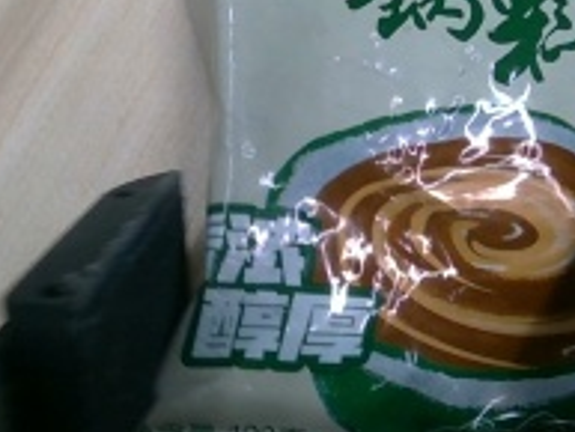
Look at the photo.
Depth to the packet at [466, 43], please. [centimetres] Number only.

10.5

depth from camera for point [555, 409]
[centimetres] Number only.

9.2

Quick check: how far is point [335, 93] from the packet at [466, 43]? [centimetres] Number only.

2.5

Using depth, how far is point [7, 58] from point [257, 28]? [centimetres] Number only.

5.3

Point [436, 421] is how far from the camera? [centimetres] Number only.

9.1

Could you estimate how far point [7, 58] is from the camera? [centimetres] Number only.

12.3

